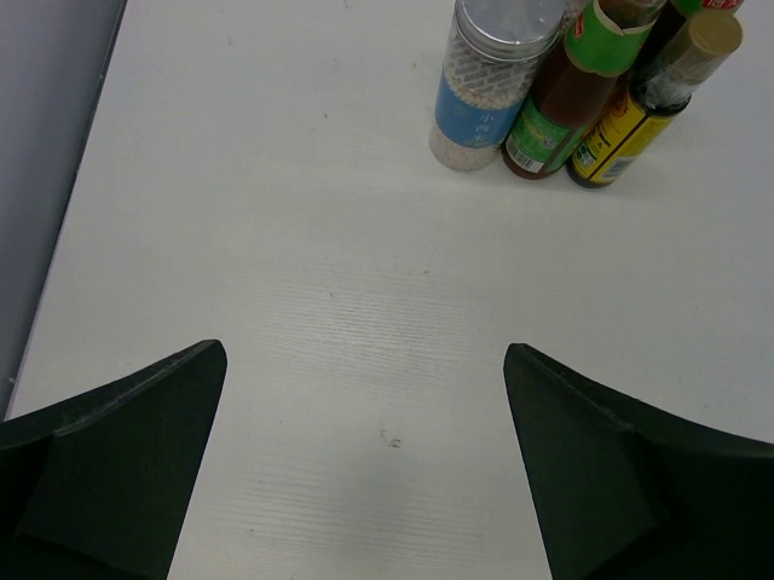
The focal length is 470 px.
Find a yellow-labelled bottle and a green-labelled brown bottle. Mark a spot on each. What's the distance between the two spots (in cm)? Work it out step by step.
Yellow-labelled bottle: at (657, 96), depth ≈ 26.7 cm
Green-labelled brown bottle: at (576, 79), depth ≈ 26.8 cm
Offset in the image plane ≈ 4.7 cm
Depth offset = 26.8 − 26.7 = 0.1 cm
Straight-line distance = √(offset in the image plane² + depth offset²) = √(4.7² + 0.1²) = 4.7 cm
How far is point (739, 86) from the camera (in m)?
0.395
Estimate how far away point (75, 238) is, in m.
0.365
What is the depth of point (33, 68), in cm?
38.7
